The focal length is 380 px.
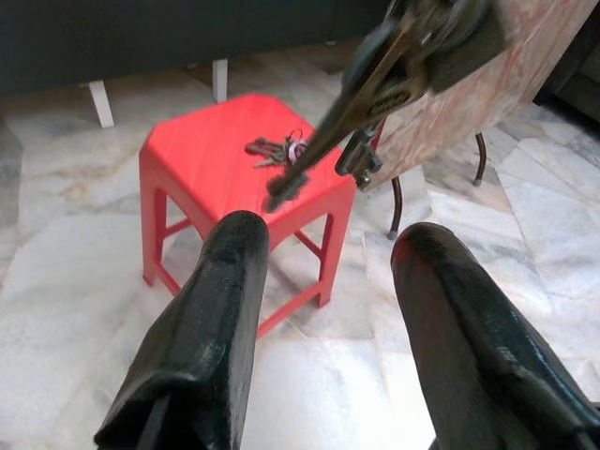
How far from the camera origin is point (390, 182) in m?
1.294

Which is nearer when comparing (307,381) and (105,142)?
(307,381)

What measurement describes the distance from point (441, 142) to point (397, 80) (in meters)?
1.015

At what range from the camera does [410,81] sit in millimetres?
121

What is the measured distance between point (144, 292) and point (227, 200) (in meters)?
0.500

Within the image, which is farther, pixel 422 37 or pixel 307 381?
pixel 307 381

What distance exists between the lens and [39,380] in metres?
0.769

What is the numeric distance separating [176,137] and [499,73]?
86.4cm

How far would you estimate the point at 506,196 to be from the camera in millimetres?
1369

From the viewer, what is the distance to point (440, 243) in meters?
0.091

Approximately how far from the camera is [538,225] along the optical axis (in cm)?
130.4

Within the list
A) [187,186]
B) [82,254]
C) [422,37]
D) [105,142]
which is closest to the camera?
[422,37]

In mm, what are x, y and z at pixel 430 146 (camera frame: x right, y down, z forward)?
(346, -218, 1028)

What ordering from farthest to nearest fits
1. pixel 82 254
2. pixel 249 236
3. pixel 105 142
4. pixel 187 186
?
1. pixel 105 142
2. pixel 82 254
3. pixel 187 186
4. pixel 249 236

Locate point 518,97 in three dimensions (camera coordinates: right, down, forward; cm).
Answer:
(71.4, -43.1, 124.5)

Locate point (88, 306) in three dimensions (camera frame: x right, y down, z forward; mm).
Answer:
(-498, 183, 874)

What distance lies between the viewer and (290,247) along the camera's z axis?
1061 millimetres

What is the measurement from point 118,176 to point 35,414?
25.18 inches

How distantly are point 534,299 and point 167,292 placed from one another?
1027mm

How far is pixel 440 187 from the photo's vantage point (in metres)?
1.332

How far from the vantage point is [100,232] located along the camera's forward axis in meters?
0.994

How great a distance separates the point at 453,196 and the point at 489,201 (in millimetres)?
141
